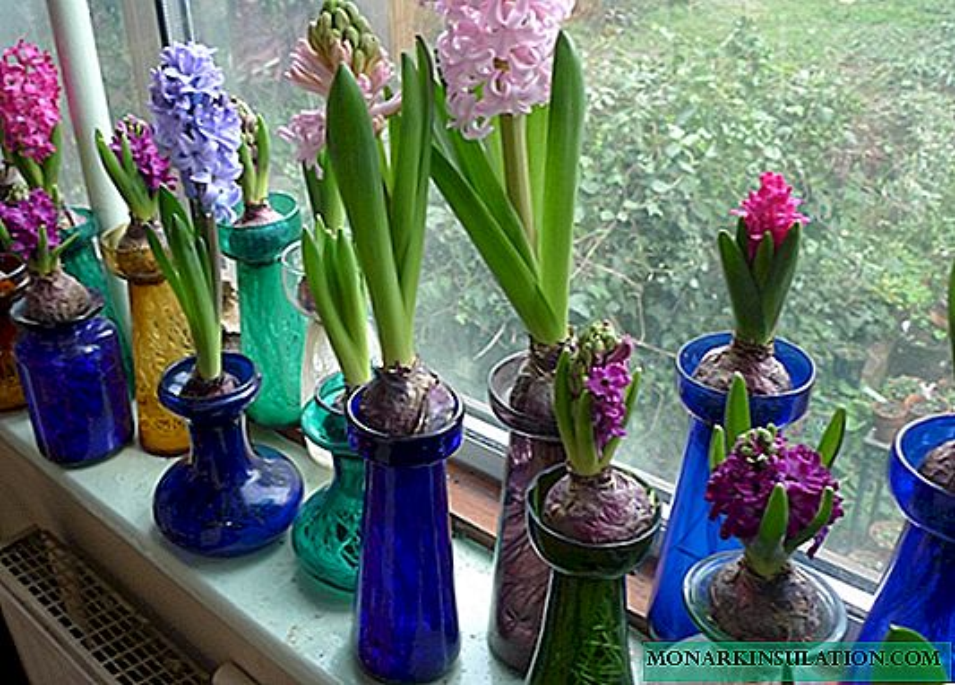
The clear glass vase @ (513, 528) is how far from the camera? The clear glass vase @ (513, 528) has a depth from the camera of 1.11 metres.
The cobalt blue glass vase @ (696, 474) is how far from the camera? The cobalt blue glass vase @ (696, 474) has a depth from the camera of 1.08 metres.
The green glass vase @ (269, 311) is how far from the camera? The green glass vase @ (269, 311) has a depth from the camera of 1.36 metres.
The light blue flower cluster @ (197, 126) is how far from the camera? The light blue flower cluster @ (197, 126) has a depth from the camera of 1.13 metres.
Point (60, 422) is how far from the camera? Point (60, 422) has a depth from the camera of 1.39 metres.
Point (54, 447) is how far from the camera? Point (54, 447) has a depth from the camera of 1.41 metres.
Say the depth of the yellow glass bottle @ (151, 338). In this image, the depth of the yellow glass bottle @ (151, 338) is roughly 1.39 metres.
